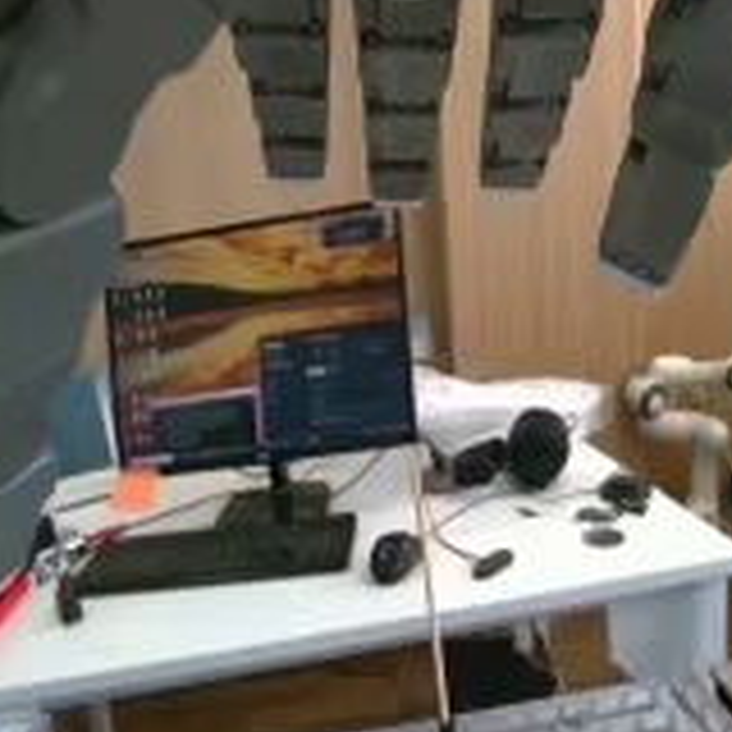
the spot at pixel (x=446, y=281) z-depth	2.8 m
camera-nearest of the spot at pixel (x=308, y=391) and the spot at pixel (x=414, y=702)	The spot at pixel (x=308, y=391)
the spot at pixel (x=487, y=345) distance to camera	2.7 m
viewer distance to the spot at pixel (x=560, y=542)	0.9 m
